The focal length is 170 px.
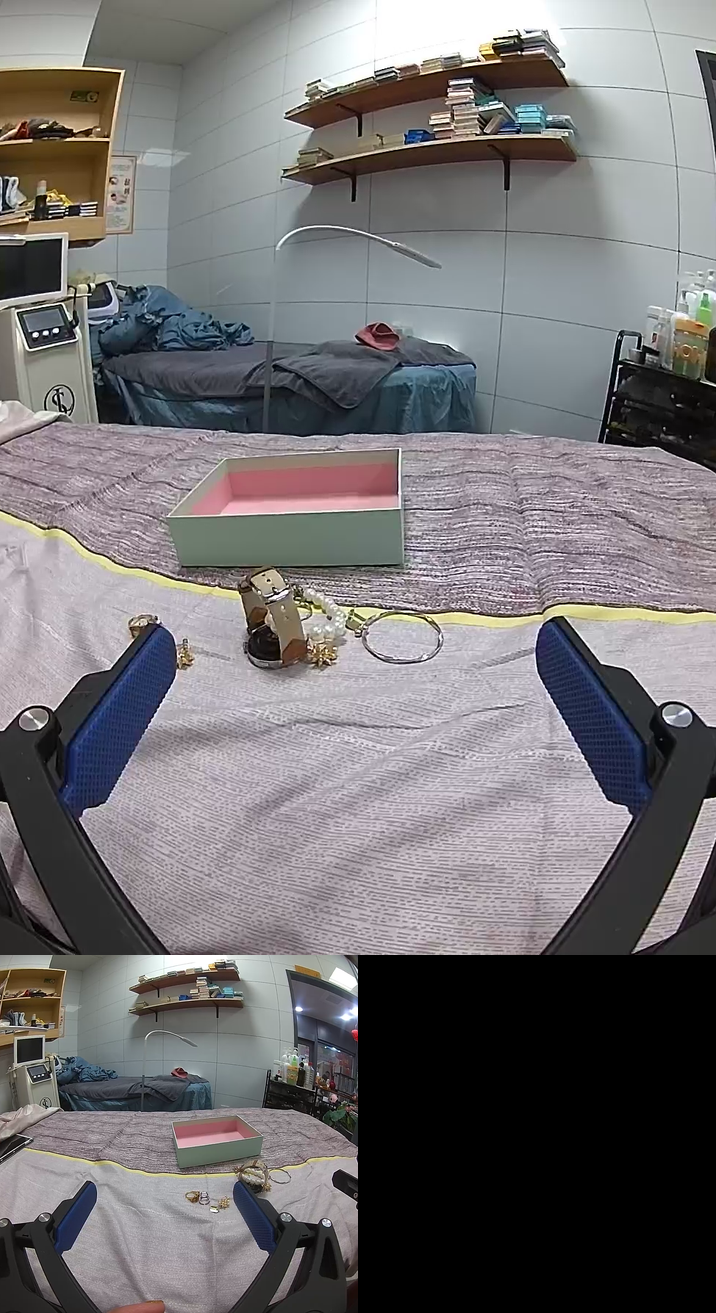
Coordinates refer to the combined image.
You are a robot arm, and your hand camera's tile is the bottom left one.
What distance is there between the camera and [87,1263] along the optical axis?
0.137 m

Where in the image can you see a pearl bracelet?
[253, 1178]

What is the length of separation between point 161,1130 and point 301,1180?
0.412m

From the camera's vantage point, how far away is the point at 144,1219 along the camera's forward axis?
0.216 m

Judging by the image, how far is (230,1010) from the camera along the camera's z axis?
3.959 feet

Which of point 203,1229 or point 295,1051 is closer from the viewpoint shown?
point 203,1229

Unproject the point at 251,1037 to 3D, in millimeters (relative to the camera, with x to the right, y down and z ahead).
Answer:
(672, -853, 1244)

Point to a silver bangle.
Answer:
[279, 1175]

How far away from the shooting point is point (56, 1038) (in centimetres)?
124.0

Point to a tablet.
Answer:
(0, 1154)

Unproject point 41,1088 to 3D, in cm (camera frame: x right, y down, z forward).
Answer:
(-114.4, -38.7, 103.2)

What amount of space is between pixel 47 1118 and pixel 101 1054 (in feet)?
6.340

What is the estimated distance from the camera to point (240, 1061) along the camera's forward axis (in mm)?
1380

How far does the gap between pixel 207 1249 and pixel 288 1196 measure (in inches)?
6.44

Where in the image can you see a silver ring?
(204, 1197)

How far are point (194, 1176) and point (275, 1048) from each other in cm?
145.8

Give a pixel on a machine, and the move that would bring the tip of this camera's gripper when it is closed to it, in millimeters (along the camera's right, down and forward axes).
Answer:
(34, 1076), offset (-1159, -515, 825)

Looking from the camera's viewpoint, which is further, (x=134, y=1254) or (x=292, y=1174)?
(x=292, y=1174)

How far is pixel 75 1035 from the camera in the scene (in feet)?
6.964

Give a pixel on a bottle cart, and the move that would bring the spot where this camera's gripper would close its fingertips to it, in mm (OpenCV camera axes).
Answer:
(291, 1092), offset (720, -287, 740)

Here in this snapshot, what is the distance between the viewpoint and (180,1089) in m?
1.054

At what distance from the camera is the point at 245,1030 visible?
4.062 ft

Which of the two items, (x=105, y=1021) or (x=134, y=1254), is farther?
(x=105, y=1021)
